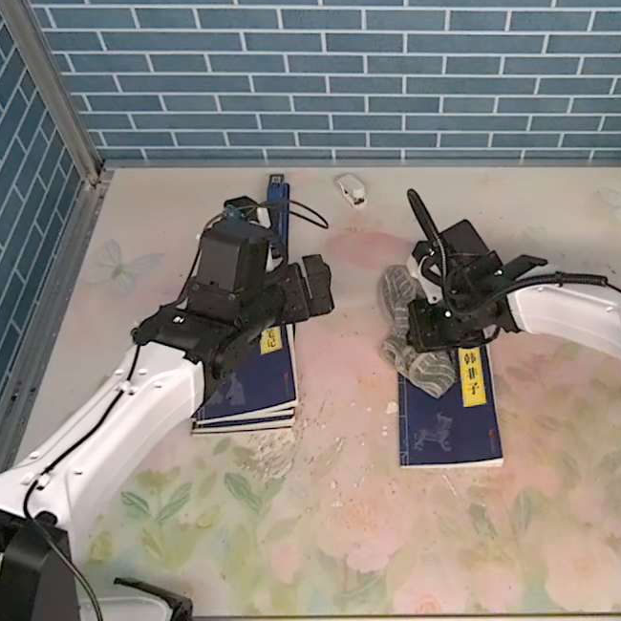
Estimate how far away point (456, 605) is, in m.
0.79
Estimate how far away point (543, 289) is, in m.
0.70
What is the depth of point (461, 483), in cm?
88.2
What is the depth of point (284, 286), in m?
0.77
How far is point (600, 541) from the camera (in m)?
0.84
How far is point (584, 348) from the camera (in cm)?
66.0
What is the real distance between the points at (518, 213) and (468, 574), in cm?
56.8
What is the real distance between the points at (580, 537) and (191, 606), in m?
0.45
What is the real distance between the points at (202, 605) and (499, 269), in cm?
50.3
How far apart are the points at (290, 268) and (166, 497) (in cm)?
35.1
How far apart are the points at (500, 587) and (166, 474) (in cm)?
43.0
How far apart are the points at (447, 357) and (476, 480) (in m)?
0.17
